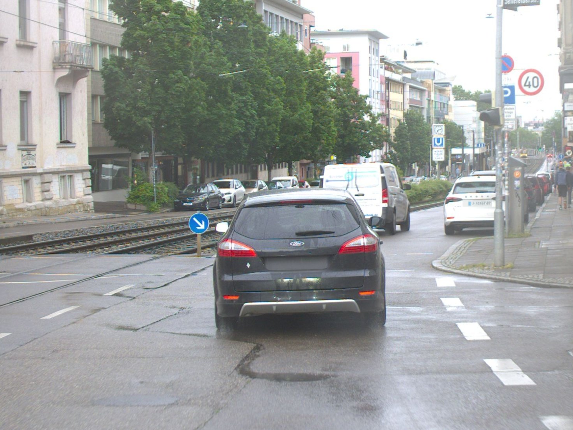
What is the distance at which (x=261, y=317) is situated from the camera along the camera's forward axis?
13.1m

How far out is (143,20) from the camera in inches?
2794

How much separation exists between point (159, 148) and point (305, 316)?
2288 inches

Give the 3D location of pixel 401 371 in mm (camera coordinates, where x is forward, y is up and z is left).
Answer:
(11248, -1303, -962)

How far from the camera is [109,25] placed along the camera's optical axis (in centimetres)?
7420

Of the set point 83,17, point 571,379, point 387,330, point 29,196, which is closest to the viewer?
point 571,379

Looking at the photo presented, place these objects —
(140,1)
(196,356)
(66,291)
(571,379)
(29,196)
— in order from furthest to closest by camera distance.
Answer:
(140,1) → (29,196) → (66,291) → (196,356) → (571,379)

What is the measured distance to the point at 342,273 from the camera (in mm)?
13004

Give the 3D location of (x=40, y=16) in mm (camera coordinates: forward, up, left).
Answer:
(56527, 8299, 10392)

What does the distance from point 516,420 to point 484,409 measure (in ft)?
1.42

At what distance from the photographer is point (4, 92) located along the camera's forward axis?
53255 millimetres

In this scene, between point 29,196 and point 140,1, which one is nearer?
point 29,196

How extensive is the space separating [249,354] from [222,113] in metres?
65.4

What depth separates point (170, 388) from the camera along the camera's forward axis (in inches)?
413

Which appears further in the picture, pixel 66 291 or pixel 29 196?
pixel 29 196

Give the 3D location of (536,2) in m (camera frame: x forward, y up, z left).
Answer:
(20.40, 3.23, -3.82)

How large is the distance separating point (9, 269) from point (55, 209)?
34801 mm

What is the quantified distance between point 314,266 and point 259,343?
957 mm

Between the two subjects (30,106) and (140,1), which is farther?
(140,1)

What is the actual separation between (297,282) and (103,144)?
6168 cm

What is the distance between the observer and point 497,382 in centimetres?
1055

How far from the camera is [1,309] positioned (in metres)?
17.1

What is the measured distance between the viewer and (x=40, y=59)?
56152 millimetres
